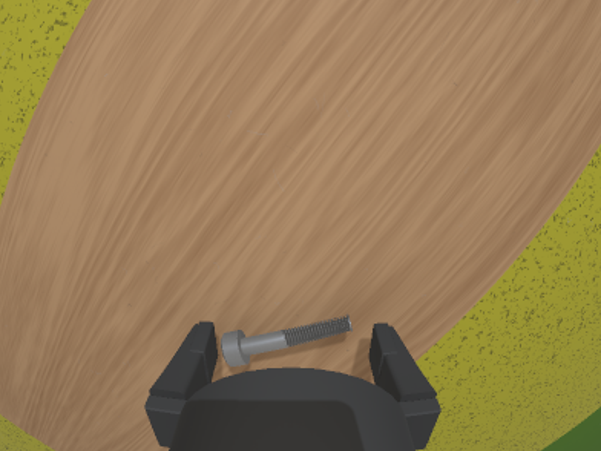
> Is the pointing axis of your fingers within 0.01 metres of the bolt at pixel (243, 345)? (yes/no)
No.
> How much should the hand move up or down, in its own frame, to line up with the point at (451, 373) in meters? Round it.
Down: 0.05 metres.
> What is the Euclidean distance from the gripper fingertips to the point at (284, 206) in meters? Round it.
Approximately 0.05 metres.
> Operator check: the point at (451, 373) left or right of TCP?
Right.
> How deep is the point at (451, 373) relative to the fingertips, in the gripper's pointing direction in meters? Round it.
Approximately 0.02 metres.
